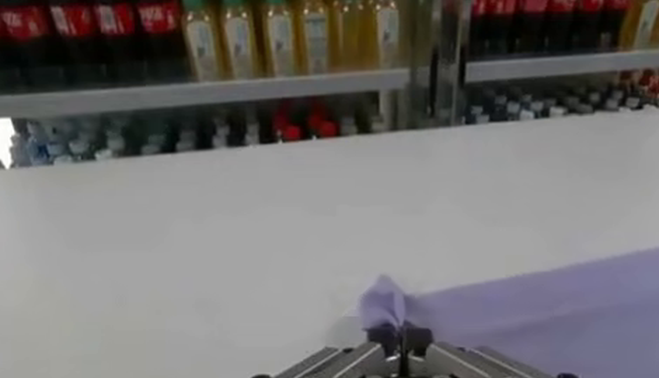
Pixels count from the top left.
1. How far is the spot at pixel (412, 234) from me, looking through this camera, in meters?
0.314 meters
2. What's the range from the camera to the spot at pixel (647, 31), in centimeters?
104.5 centimeters
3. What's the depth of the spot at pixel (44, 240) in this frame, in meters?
0.330 meters
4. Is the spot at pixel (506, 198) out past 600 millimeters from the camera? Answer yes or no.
no
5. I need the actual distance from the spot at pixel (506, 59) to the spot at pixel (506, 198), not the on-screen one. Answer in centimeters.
75.6 centimeters
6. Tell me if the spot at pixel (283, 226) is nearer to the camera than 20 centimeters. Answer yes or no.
no
